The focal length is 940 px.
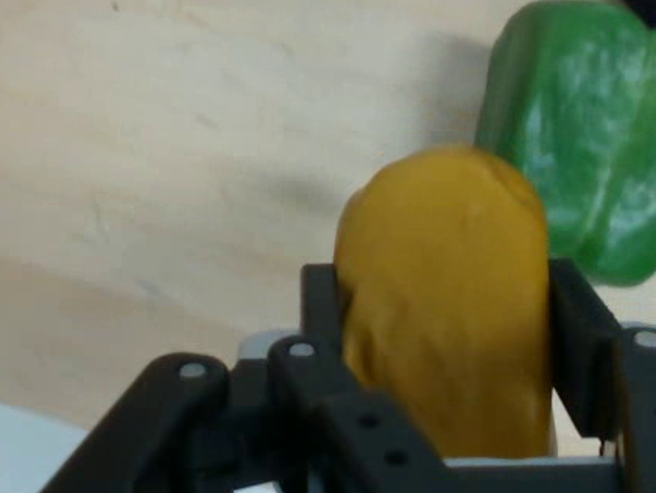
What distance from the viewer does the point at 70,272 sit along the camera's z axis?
1.029 feet

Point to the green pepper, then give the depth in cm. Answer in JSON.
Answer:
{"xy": [603, 136], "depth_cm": 26.7}

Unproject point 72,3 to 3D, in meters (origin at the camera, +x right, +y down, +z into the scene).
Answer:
(-0.089, -0.085, 0.323)

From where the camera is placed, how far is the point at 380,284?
18.0cm

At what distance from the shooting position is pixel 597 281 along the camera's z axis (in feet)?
0.901

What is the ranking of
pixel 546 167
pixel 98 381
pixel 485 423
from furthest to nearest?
pixel 98 381, pixel 546 167, pixel 485 423

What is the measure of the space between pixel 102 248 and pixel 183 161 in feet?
0.132

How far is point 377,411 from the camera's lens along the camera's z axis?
0.397 feet

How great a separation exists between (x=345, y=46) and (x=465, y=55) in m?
0.042

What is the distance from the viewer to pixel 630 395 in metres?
0.127

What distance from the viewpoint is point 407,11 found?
0.328 meters

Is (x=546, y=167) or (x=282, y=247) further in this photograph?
(x=282, y=247)

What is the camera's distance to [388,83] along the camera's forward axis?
0.325 m

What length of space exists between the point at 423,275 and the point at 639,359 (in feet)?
0.165

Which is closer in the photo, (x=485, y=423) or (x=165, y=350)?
(x=485, y=423)

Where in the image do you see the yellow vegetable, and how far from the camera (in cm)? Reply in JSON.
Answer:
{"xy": [447, 290], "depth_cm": 17.8}

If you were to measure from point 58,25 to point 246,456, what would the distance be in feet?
0.731

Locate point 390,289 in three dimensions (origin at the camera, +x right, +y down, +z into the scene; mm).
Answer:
(12, 8, 179)

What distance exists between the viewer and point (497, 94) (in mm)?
288
